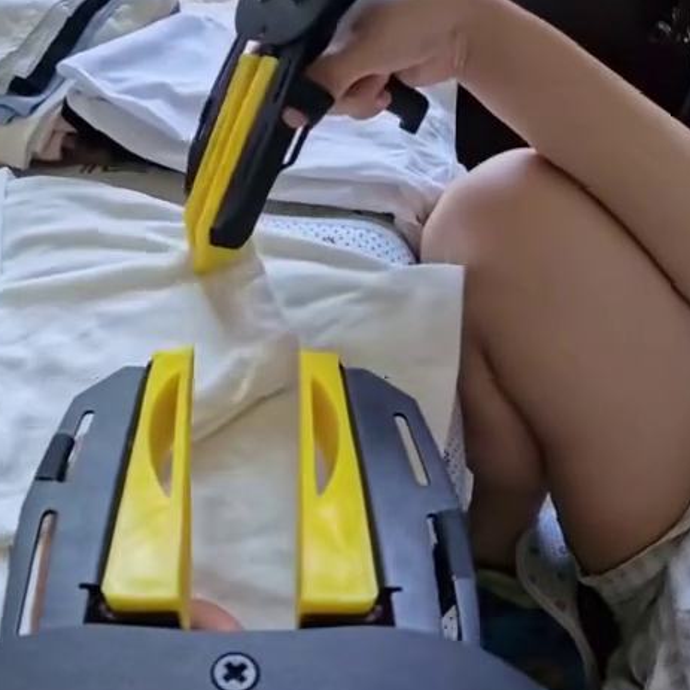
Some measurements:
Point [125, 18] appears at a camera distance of 442 millimeters.
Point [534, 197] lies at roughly 322 millimeters from the camera.
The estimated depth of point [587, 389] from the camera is 322 millimeters.
